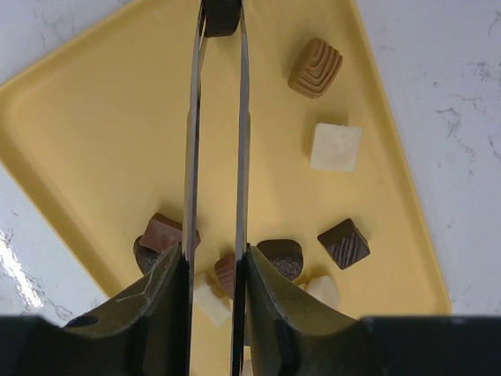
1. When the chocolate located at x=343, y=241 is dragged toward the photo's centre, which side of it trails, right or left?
Right.
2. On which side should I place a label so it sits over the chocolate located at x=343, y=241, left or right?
Right.
